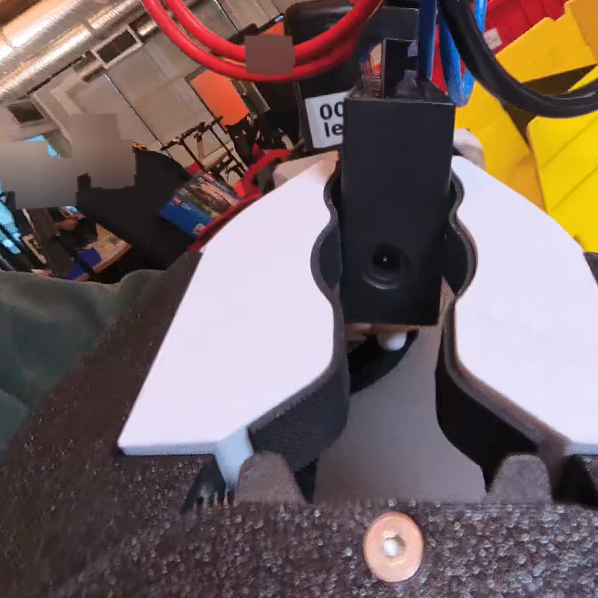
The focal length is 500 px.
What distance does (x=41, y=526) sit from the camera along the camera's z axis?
0.068 meters

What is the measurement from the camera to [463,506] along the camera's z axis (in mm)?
57

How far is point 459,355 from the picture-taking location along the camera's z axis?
7.4 cm

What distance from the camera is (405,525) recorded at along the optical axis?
0.185ft

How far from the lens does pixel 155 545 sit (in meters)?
0.060

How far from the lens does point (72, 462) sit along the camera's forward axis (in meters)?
0.073
